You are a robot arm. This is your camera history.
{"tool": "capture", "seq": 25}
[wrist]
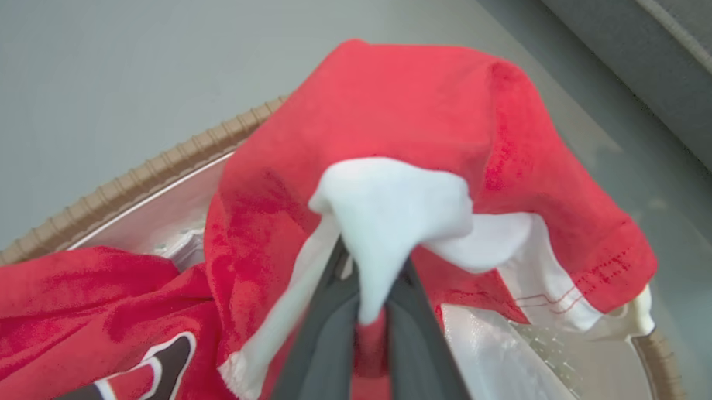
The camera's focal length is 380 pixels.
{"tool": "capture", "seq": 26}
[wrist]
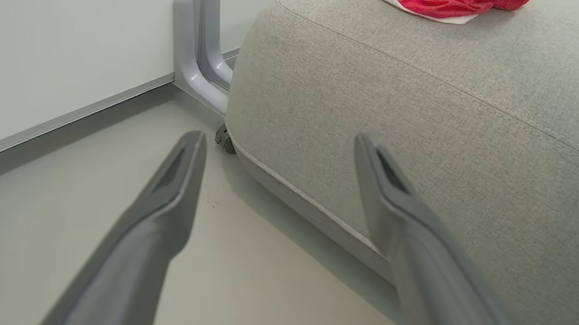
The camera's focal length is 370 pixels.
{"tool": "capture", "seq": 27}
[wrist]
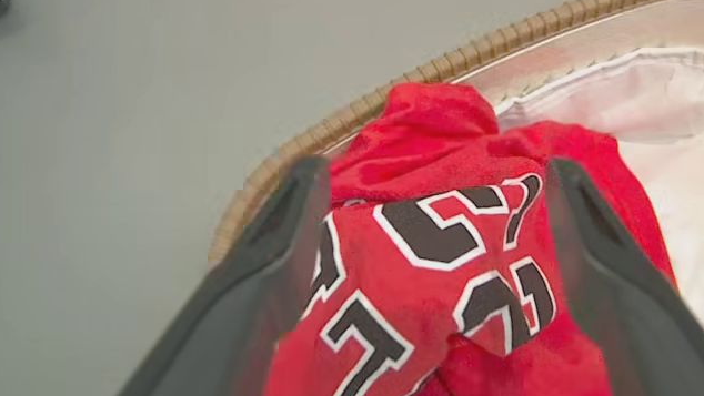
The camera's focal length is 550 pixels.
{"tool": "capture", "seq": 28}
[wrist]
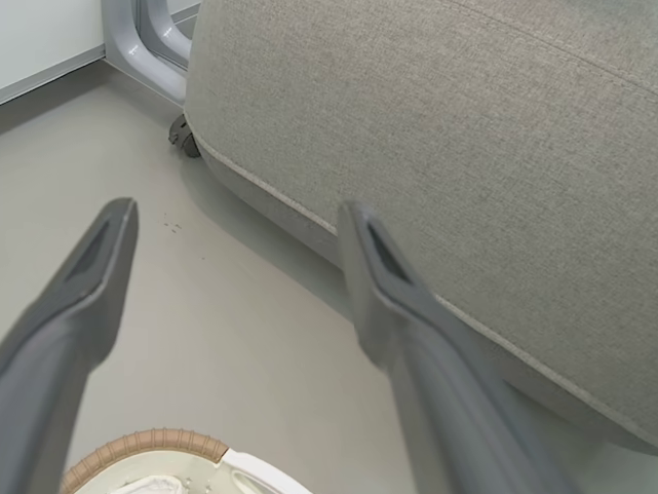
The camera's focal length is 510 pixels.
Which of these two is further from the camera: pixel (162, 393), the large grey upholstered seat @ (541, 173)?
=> pixel (162, 393)
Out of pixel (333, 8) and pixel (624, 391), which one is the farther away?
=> pixel (624, 391)
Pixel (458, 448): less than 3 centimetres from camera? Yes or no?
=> no
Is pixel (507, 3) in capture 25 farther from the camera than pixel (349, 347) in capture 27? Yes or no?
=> yes
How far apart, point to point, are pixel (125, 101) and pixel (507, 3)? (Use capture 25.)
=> 38.7 centimetres
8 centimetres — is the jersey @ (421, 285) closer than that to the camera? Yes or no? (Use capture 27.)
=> no
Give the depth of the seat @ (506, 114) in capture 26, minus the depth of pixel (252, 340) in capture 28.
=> -16.5 centimetres
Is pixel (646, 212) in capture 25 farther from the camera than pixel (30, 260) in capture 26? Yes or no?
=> no
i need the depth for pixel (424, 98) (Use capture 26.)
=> 35.6 centimetres
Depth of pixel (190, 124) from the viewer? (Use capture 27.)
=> 39.6 centimetres
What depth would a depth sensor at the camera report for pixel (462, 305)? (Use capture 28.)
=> 44.1 centimetres
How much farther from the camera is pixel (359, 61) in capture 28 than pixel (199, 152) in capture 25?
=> 20.1 centimetres
